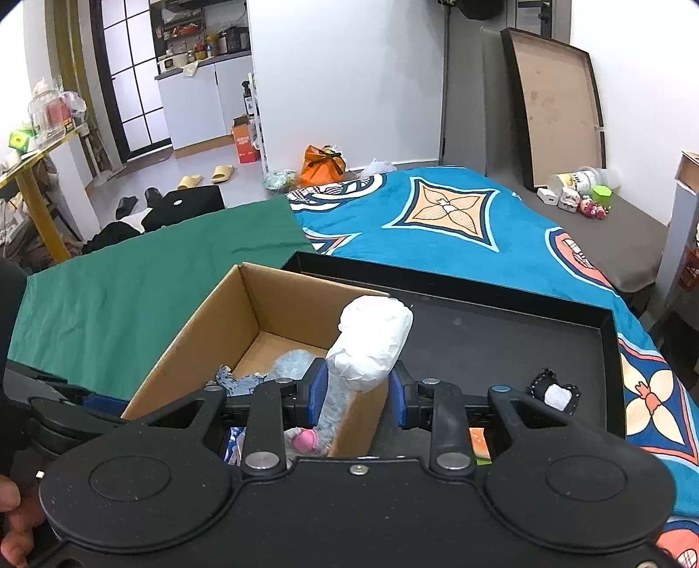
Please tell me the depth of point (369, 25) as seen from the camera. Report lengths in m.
Looks like 1.066 m.

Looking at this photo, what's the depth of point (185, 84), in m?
Depth: 1.776 m.

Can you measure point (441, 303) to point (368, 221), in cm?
About 20.0 cm apart.

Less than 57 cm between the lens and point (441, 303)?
yes

